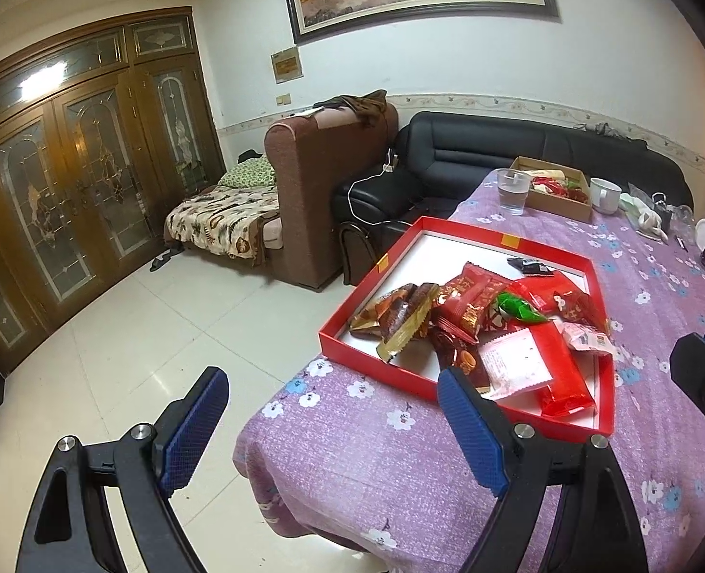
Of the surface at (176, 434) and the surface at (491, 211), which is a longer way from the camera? the surface at (491, 211)
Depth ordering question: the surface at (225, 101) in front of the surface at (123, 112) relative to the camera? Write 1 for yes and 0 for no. 0
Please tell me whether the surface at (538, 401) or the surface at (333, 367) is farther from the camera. the surface at (333, 367)
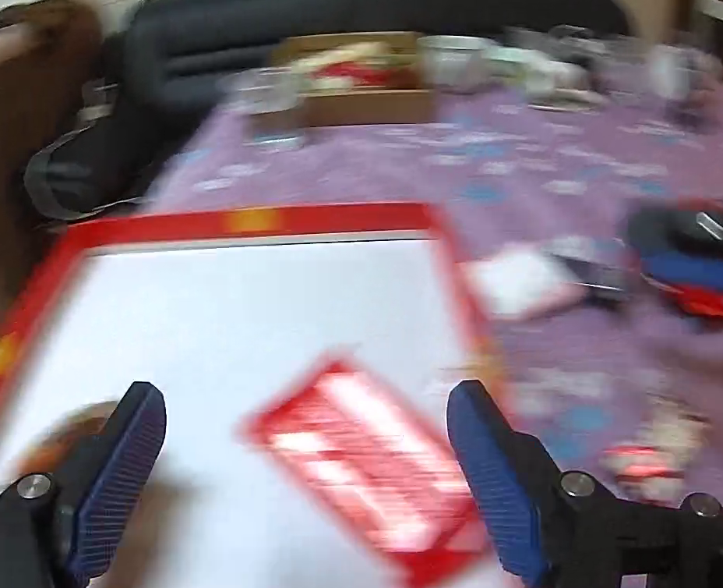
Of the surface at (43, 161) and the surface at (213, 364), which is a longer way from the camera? the surface at (43, 161)
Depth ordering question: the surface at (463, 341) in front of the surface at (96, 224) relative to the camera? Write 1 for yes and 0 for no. 1
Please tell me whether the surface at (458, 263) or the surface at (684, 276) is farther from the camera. the surface at (458, 263)
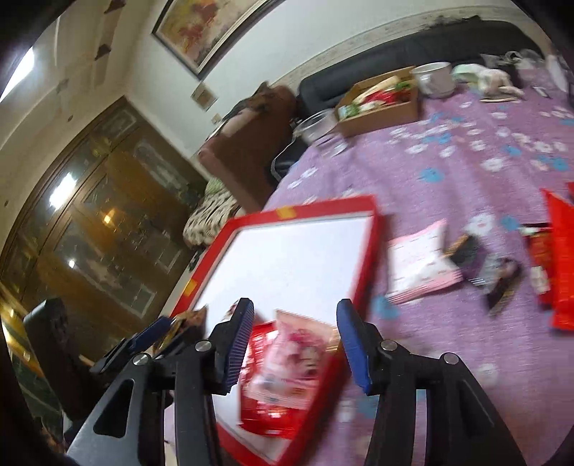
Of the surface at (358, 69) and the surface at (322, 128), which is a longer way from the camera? the surface at (358, 69)
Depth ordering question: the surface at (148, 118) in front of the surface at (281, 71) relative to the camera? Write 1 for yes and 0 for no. 0
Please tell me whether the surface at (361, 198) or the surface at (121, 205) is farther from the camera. the surface at (121, 205)
